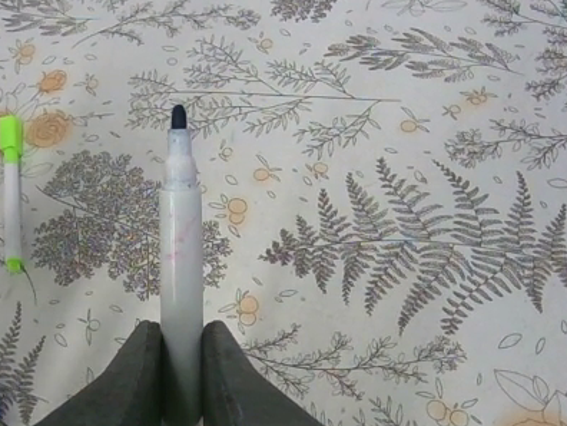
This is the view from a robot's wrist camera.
pixel of the white pen: (181, 233)
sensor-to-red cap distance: not in view
line length the bright green cap seen at (10, 134) to the point at (46, 151): 2.5 centimeters
